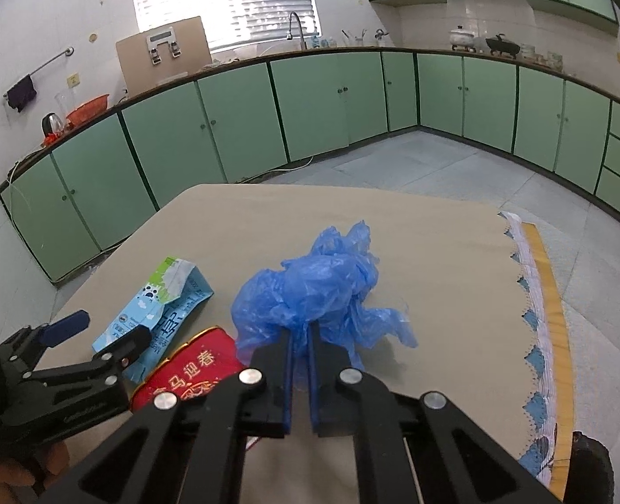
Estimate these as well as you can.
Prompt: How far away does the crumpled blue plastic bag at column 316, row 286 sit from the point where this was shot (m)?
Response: 0.130 m.

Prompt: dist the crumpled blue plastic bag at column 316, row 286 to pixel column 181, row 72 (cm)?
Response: 168.9 cm.

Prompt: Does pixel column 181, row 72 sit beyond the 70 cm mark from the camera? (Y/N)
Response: Y.

